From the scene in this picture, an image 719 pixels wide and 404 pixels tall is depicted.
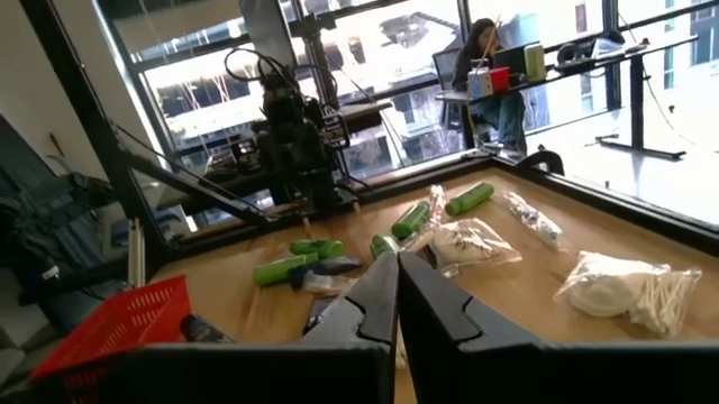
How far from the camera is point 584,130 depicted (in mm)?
3448

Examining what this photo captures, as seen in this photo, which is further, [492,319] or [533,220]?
[533,220]

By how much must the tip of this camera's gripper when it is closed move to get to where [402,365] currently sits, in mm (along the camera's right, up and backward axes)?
(21, -130, -218)

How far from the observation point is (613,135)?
331.7 centimetres

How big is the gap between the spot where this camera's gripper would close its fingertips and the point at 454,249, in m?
0.37

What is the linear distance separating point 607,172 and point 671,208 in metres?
0.73

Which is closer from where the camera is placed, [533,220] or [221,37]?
[533,220]

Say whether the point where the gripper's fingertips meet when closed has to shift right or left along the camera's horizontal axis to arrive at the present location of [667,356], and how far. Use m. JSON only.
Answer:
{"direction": "right", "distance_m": 0.018}

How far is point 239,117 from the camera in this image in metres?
3.51

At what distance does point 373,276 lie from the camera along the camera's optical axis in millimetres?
85

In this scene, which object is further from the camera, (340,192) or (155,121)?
(155,121)

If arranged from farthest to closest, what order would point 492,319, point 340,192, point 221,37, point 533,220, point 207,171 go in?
1. point 221,37
2. point 207,171
3. point 340,192
4. point 533,220
5. point 492,319

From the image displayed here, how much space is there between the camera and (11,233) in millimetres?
724

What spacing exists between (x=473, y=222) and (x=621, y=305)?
0.22 meters

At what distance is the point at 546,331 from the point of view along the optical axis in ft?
1.06

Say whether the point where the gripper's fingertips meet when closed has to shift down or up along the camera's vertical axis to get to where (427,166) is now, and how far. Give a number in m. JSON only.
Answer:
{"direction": "up", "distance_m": 0.100}

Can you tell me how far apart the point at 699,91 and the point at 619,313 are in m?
4.93

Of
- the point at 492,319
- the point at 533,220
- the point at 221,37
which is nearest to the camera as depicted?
the point at 492,319

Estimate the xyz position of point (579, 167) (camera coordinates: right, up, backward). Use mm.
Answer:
(1711, 268, -2915)

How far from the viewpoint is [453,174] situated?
2.569 ft

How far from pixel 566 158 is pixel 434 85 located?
1399mm

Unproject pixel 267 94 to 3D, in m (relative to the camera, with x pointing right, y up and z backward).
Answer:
(-0.161, 0.171, -0.585)

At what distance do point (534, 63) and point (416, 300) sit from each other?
2.69 metres

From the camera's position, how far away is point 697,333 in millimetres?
280

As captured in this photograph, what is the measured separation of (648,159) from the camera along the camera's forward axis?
106.72 inches

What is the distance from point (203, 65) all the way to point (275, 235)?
10.604 feet

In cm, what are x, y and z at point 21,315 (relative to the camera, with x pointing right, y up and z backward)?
(-206.9, -69.0, -215.1)
